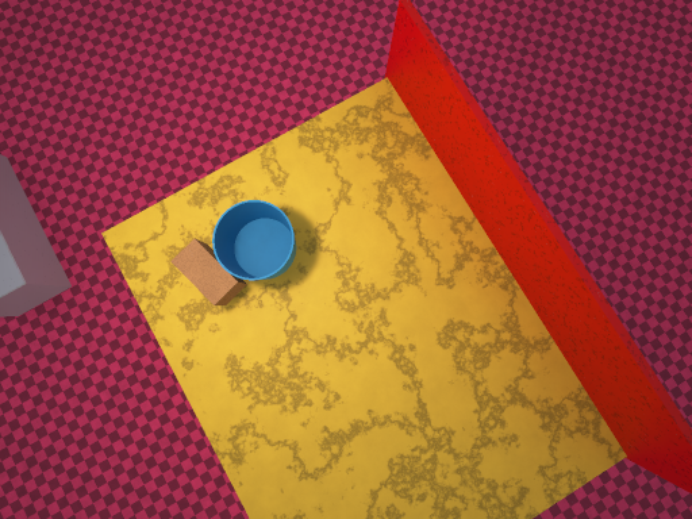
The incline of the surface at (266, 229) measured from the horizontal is 0°.
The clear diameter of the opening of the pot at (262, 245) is 7.5 inches.
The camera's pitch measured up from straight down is 7°.
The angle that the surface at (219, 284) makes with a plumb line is 90°.
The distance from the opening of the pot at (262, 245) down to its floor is 5.4 inches.
